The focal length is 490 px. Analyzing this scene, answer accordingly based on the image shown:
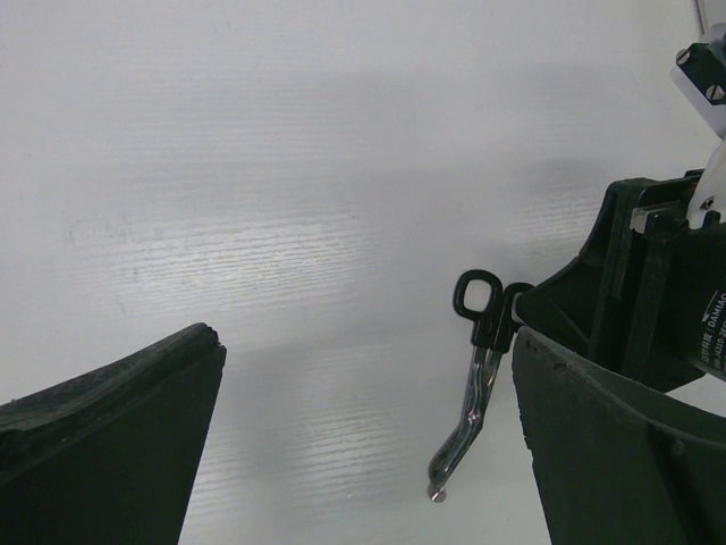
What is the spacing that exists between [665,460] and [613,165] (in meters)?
0.321

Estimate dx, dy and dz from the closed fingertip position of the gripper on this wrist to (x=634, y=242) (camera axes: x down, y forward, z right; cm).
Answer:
(-3.1, 4.9, 11.2)

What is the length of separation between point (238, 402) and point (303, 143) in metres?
0.159

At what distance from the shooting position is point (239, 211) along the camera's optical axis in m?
0.294

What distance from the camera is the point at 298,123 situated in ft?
0.997

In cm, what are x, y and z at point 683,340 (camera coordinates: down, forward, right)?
(2.7, 19.4, 13.0)

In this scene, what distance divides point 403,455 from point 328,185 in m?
0.171

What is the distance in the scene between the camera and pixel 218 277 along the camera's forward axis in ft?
0.946

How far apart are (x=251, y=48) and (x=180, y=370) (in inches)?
9.61

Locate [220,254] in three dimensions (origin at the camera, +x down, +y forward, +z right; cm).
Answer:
(-1.0, 29.0, -8.3)

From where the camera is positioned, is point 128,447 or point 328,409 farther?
point 328,409

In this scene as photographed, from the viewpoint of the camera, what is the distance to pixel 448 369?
12.08 inches

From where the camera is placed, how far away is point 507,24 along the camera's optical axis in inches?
13.16

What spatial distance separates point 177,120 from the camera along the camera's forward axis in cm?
29.2

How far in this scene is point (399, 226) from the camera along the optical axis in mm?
309

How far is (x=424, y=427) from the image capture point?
30.1 centimetres

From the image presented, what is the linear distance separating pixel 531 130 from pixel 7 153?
1.038ft

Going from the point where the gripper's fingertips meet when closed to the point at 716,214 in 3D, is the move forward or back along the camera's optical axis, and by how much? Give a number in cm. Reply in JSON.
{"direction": "forward", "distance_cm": 3.8}

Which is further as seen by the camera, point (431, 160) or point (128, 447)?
point (431, 160)

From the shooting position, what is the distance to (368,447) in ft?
0.966

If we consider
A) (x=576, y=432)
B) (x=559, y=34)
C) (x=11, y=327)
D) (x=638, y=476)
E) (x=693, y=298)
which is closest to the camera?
(x=638, y=476)

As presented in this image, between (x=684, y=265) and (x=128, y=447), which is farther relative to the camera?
(x=684, y=265)

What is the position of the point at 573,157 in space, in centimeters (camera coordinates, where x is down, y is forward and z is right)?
(-7.9, 33.4, 14.5)

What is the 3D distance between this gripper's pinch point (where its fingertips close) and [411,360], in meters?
0.161

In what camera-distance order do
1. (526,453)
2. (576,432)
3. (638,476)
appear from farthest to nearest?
(526,453) → (576,432) → (638,476)

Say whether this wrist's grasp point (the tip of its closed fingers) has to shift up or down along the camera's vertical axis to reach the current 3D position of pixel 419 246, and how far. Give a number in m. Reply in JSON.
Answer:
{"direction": "up", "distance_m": 0.034}

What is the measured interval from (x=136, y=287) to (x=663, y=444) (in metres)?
0.273
